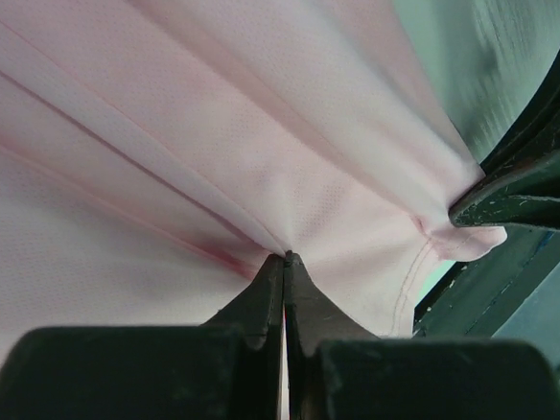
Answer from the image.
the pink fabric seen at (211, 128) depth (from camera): 11.6 cm
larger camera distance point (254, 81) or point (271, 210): Point (271, 210)
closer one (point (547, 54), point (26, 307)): Point (26, 307)
